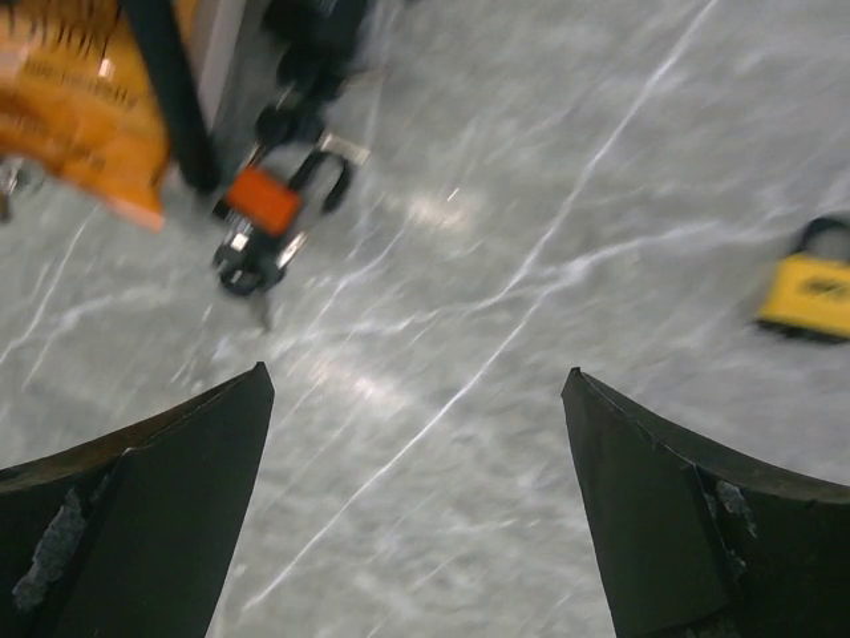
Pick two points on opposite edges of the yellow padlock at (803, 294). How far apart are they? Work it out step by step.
Real size ≈ 6.0 cm
Edges: (803, 230), (803, 336)
Apparent size = 336 − 230 = 106 px
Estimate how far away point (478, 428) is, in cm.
34.0
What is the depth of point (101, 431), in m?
0.408
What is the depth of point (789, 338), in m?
0.295
